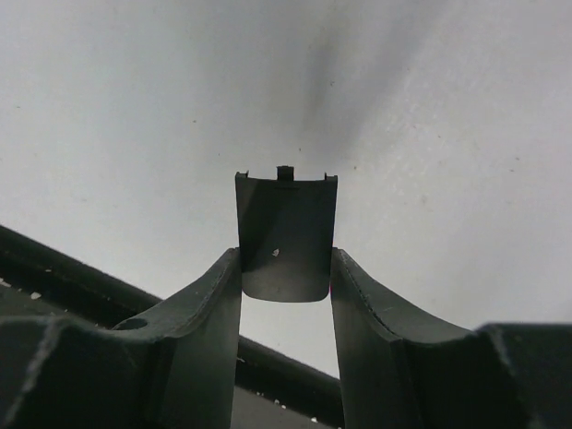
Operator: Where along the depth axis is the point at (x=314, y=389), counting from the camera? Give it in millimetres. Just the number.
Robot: 257
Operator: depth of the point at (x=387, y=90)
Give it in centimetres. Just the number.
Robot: 16.7
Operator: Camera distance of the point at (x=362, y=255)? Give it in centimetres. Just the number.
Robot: 20.3
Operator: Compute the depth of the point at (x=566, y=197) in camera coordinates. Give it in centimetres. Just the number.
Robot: 17.8
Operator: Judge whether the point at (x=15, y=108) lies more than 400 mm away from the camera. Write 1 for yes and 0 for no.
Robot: 0
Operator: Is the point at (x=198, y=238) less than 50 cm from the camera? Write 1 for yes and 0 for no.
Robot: 1
